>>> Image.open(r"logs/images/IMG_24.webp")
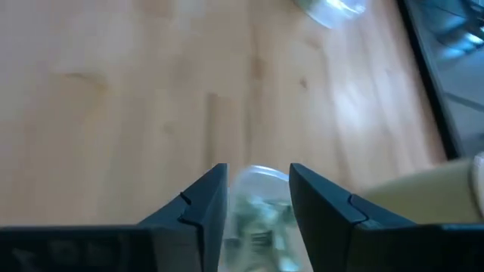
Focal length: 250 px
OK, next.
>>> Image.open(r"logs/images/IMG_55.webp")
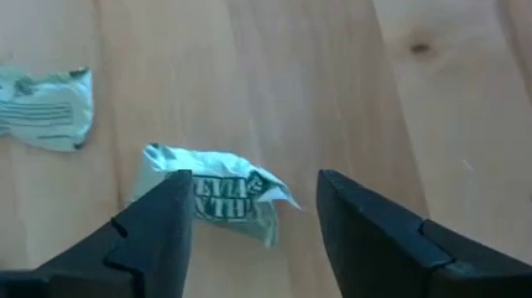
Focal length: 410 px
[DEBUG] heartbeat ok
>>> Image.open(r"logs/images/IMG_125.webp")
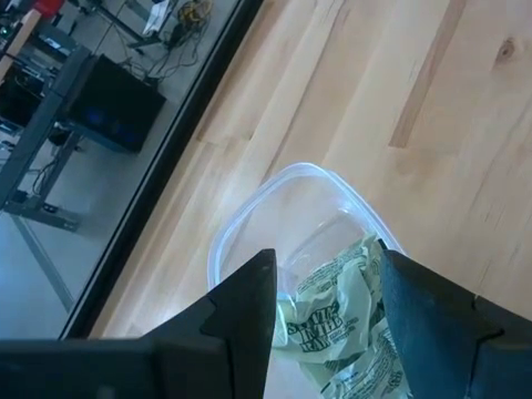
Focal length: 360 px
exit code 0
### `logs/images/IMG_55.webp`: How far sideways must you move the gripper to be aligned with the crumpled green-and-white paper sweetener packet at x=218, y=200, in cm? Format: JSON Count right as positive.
{"right_cm": -1.3}

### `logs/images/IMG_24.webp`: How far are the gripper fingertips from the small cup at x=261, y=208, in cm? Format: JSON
{"answer_cm": 10.8}

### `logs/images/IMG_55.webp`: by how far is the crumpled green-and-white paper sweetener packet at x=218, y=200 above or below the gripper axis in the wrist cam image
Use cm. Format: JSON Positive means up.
{"up_cm": -0.9}

